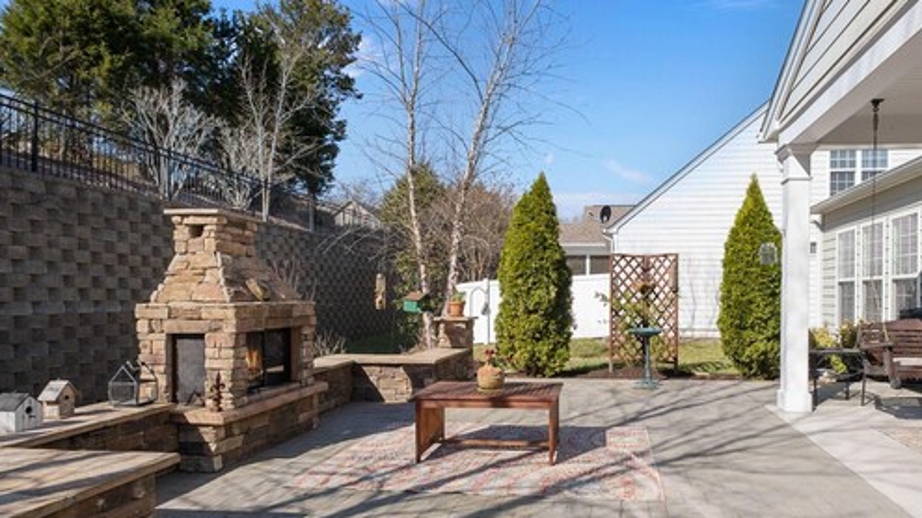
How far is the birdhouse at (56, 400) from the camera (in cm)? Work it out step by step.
Edges: (56, 379), (56, 421)
True span: about 26.6 cm
Apparent span = 421 - 379 = 42 px
Focal length: about 660 px
Distance from the camera = focal length * true span / apparent span = 660 * 26.6 / 42 = 418.0 cm
